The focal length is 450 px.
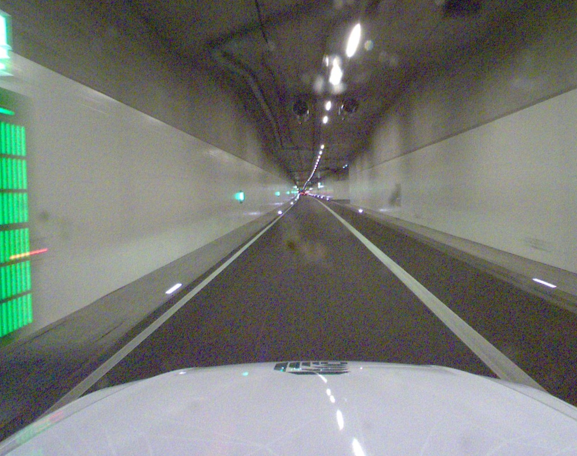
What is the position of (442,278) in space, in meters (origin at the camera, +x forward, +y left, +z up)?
(7.48, -2.59, -0.82)

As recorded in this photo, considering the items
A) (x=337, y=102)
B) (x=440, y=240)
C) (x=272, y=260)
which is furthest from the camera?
(x=337, y=102)

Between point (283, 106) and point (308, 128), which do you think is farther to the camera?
point (308, 128)

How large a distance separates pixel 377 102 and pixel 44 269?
20.7 metres

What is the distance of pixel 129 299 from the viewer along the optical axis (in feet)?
21.8

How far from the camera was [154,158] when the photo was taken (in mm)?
9042

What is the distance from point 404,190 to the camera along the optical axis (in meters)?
20.9

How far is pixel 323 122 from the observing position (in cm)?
2887

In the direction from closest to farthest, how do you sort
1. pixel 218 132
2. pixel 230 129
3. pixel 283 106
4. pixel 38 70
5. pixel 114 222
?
pixel 38 70
pixel 114 222
pixel 218 132
pixel 230 129
pixel 283 106

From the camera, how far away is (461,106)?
12.4 m

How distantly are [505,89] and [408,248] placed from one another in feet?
14.0

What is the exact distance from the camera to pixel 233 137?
1870cm

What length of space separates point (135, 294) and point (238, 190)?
1249 centimetres

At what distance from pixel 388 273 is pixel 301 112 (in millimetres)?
14114

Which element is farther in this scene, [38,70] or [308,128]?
[308,128]

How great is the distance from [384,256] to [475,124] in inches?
180

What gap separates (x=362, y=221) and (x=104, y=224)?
15.3m

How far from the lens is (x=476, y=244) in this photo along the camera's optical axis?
36.6ft

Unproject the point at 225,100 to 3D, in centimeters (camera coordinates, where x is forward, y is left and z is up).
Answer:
(1716, 240, 488)

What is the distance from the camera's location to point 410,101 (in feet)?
60.5

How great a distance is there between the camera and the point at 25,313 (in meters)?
4.96

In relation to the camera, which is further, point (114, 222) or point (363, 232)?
point (363, 232)

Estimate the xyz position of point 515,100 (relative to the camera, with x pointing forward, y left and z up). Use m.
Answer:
(9.11, -4.80, 2.65)
